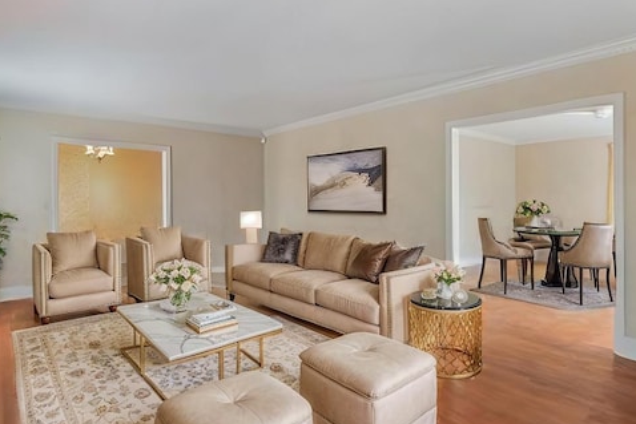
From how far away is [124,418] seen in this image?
222cm

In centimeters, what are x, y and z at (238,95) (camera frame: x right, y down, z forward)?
(-97, -143, 466)

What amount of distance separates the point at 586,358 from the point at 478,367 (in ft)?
3.25

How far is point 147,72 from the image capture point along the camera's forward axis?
3739 mm

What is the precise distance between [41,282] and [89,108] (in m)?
2.58

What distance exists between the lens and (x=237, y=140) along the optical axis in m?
6.91

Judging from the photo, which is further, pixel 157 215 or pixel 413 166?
pixel 157 215

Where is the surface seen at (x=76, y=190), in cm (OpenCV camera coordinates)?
(-436, -39, 680)

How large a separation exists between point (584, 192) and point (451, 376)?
6460mm

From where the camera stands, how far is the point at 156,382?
2673 mm

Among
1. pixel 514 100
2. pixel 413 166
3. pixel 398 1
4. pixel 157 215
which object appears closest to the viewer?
pixel 398 1

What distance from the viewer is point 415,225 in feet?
15.9

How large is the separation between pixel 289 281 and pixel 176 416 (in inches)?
94.3

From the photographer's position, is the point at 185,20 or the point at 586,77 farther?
the point at 586,77

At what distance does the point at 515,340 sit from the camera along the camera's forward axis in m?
3.55

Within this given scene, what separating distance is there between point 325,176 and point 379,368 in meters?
4.32

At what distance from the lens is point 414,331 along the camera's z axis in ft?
10.0

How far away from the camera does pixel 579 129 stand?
7.03 m

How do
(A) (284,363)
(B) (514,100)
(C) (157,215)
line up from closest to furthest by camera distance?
(A) (284,363) → (B) (514,100) → (C) (157,215)

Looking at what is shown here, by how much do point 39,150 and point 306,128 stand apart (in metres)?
3.82

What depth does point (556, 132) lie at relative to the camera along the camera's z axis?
7.19m

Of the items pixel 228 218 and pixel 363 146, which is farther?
pixel 228 218

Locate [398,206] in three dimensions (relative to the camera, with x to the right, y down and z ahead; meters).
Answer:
(1.03, -0.07, 5.05)
